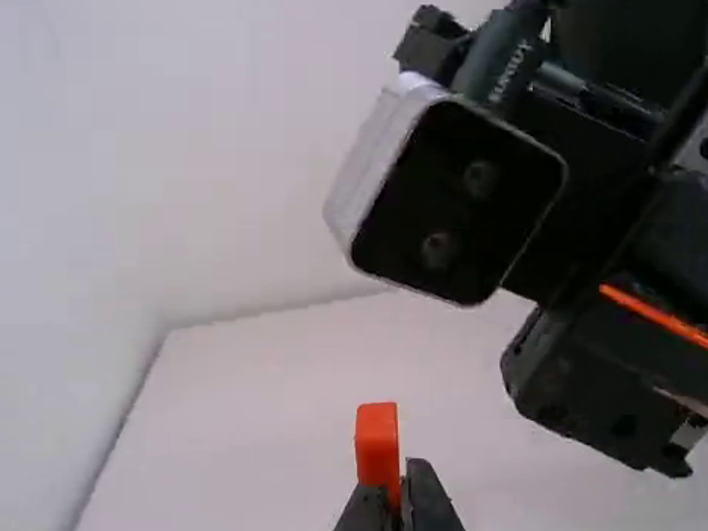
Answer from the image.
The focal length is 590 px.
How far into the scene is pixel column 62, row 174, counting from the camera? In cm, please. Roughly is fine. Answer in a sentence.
From the viewpoint of this photo, pixel column 62, row 174 is 80 centimetres away.
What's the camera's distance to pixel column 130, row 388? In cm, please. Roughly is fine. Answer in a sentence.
From the viewpoint of this photo, pixel column 130, row 388 is 86 centimetres away.
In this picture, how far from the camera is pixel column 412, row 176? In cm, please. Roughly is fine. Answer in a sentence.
Seen from the camera, pixel column 412, row 176 lies at a depth of 12 centimetres.
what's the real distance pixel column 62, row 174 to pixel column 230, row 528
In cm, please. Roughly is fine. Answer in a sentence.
The vector from pixel column 62, row 174 to pixel column 230, row 528 has a length of 51 centimetres.
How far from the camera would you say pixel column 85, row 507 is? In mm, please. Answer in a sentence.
The distance between the lens and pixel column 85, row 507 is 681 millimetres.
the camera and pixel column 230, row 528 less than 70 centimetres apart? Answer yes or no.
yes
